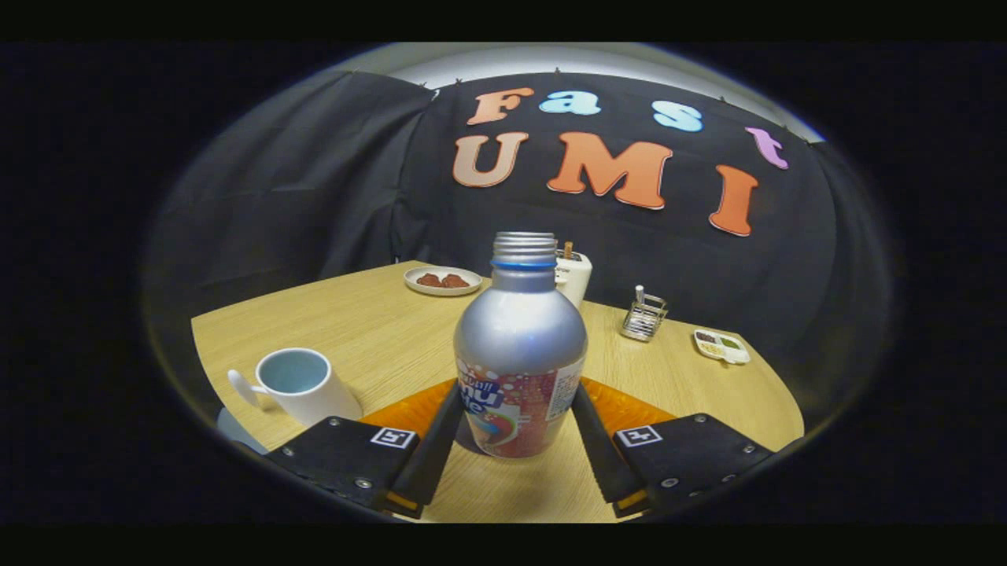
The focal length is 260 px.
To switch this shot from landscape to portrait, suppose you rotate it a quarter turn to the right, clockwise. Would the white cup then sit below or above the silver metal bottle at pixel 519,346?
(A) above
(B) below
A
Is the claim 'the white cup is not on the left side of the photo' correct?
(A) no
(B) yes
A
First claim: the white cup is nearer the camera than the silver metal bottle at pixel 519,346. Second claim: the silver metal bottle at pixel 519,346 is nearer the camera than the white cup. Which is false, the second claim or the first claim?
(A) the second claim
(B) the first claim
B
Starting at the middle of the photo, does the path to the little white dish at pixel 721,346 head towards or away from the left border?
(A) towards
(B) away from
B
Would a gripper starting at the right edge of the image have more or less risk of hitting the little white dish at pixel 721,346 than one at the left edge?
(A) less
(B) more
B
